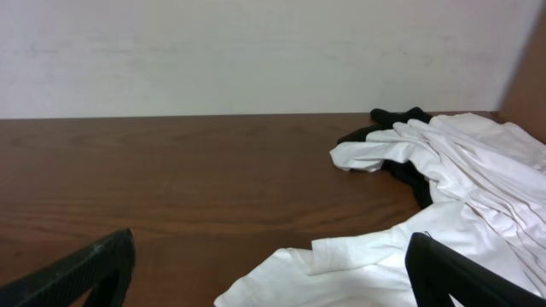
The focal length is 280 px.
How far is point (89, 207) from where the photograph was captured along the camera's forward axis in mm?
354

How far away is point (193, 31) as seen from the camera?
518 millimetres

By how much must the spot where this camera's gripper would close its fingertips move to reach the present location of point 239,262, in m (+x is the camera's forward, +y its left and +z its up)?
(0.191, 0.032, -0.079)

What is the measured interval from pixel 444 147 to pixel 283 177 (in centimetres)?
23.0

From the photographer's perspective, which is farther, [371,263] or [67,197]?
[67,197]

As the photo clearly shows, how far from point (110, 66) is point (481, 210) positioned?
0.653 meters

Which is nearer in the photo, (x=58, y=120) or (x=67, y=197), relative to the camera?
(x=67, y=197)

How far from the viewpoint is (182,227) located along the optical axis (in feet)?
1.075

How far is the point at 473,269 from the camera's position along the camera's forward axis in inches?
2.68

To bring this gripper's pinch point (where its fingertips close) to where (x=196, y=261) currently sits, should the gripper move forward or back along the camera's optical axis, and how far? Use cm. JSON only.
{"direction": "forward", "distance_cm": 19.2}

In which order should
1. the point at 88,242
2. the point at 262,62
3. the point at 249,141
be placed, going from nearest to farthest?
the point at 88,242, the point at 249,141, the point at 262,62

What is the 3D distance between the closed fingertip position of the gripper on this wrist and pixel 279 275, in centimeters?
19.2

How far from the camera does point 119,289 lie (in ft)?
0.283

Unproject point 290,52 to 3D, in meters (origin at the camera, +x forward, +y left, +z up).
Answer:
(0.541, -0.039, 0.195)

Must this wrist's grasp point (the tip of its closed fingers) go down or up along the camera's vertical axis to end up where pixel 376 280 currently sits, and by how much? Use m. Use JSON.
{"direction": "down", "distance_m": 0.087}

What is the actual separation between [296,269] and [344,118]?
0.389 m

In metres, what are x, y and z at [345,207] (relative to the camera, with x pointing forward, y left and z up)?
(0.357, -0.096, -0.072)

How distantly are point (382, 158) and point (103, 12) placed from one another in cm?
54.4

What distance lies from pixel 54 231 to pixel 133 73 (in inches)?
13.57

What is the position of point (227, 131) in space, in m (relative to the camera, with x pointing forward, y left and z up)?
(0.536, 0.083, 0.040)

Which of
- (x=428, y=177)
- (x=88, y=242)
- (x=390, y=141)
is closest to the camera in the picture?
(x=88, y=242)

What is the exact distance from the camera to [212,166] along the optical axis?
435 millimetres

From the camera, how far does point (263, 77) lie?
1.853ft

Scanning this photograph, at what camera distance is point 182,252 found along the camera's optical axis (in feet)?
0.972

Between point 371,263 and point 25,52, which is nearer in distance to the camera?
point 371,263

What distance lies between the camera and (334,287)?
0.839ft

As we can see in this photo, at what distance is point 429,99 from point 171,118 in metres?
0.558
